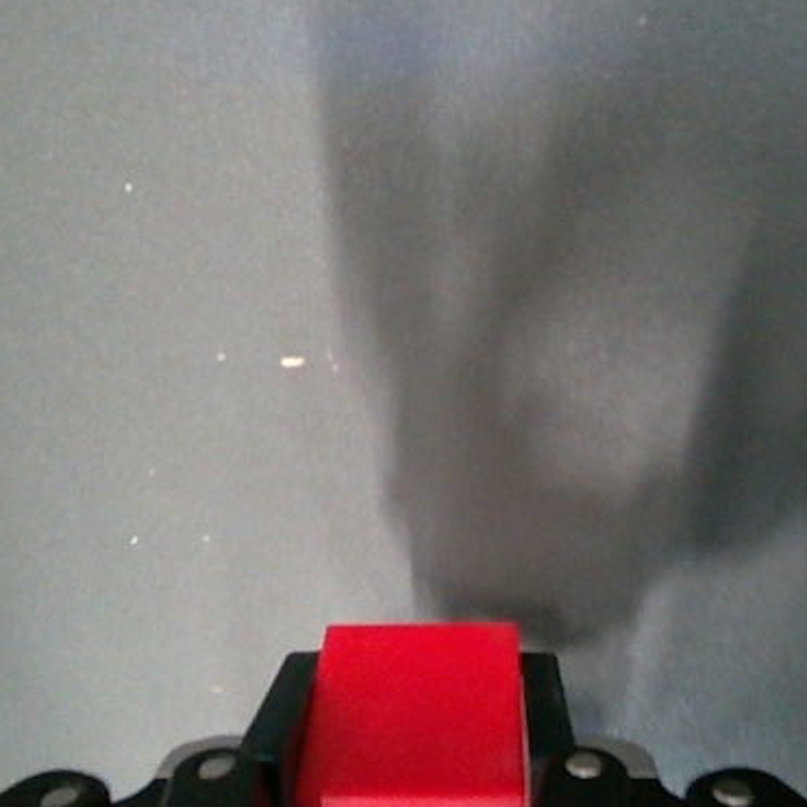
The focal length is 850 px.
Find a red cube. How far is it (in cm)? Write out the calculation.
Location: (416, 764)
Endpoints: (299, 771), (527, 771)
Size in pixels = 527 - 299 = 228 px
Physical size ~ 3.4 cm
Depth = focal length * physical size / size in pixels = 850 * 3.4 / 228 = 12.7 cm
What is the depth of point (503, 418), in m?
0.14
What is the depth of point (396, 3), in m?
0.11
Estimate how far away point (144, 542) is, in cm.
19.2
